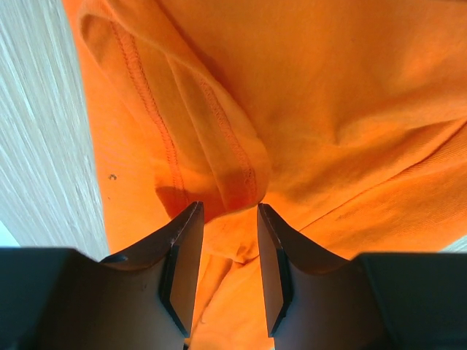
Sighting down the gripper, is the orange cloth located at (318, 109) within 0.028 meters of that line? (yes/no)
=> no
Report the distance the orange cloth lies ahead of the fingertips along the gripper's heading. [m] No need to be exact.
=> 0.02 meters
